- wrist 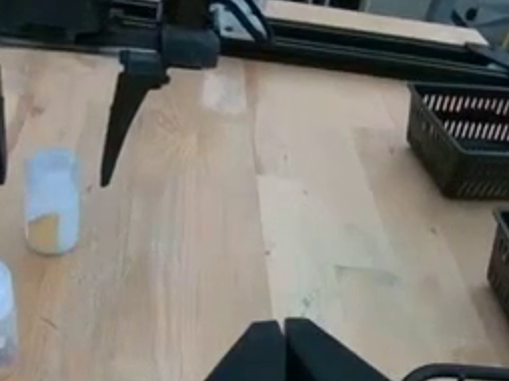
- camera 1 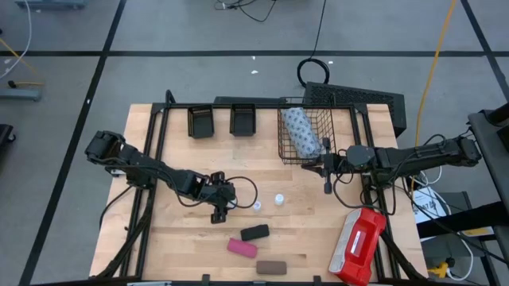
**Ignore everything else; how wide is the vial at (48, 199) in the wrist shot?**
3.3 centimetres

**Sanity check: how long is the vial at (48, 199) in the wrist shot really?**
6.5 centimetres

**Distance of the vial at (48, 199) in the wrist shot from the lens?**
38.3 centimetres

